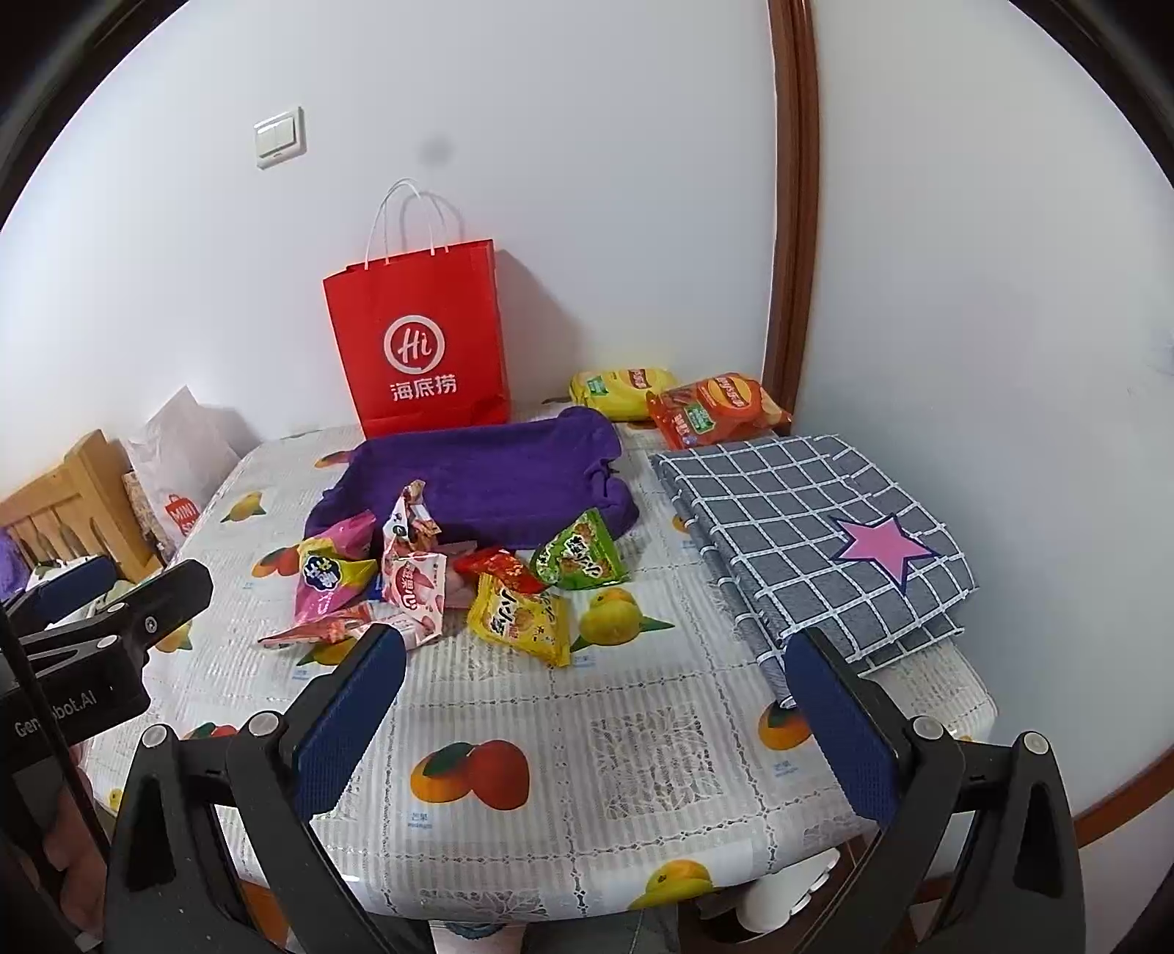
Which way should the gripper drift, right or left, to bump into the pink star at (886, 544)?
right
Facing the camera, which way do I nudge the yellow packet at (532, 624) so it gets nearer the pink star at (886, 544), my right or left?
left
